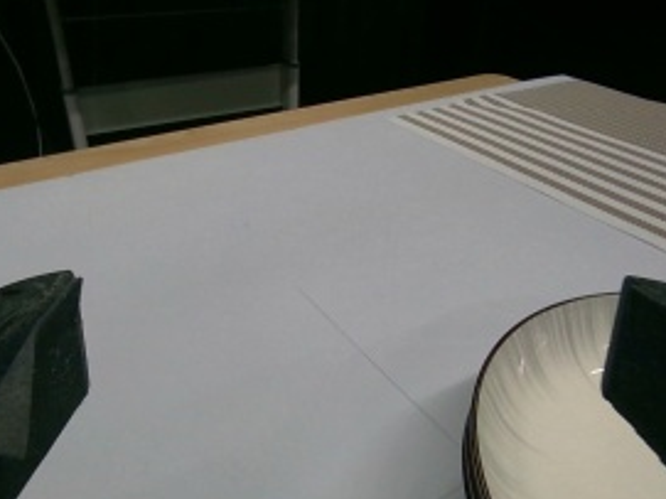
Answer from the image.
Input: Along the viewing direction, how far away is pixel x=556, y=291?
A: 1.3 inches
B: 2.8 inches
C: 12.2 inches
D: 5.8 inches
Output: C: 12.2 inches
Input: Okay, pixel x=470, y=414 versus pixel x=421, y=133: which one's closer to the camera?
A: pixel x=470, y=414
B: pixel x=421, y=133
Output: A: pixel x=470, y=414
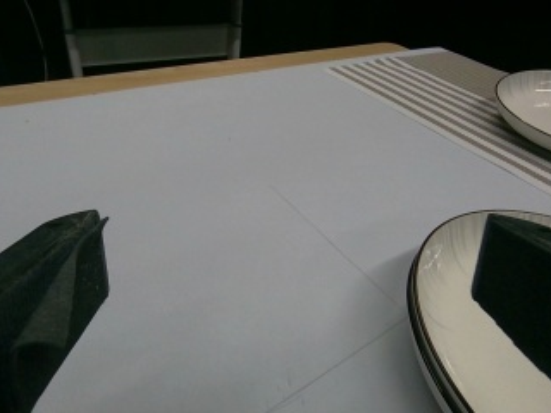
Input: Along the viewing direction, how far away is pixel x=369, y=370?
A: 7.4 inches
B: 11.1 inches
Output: A: 7.4 inches
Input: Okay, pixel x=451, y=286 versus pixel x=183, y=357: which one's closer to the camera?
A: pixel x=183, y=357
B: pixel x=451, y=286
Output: A: pixel x=183, y=357
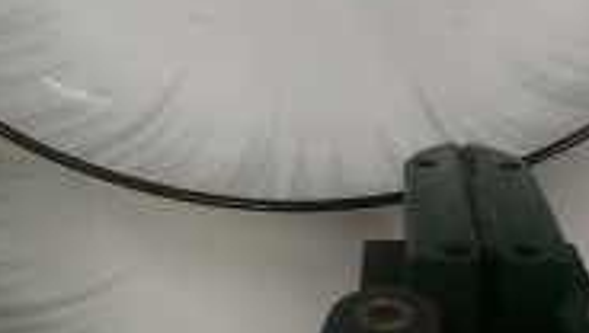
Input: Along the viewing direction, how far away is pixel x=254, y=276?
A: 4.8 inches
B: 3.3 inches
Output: A: 4.8 inches
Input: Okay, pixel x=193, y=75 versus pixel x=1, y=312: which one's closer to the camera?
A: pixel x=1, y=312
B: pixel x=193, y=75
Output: A: pixel x=1, y=312
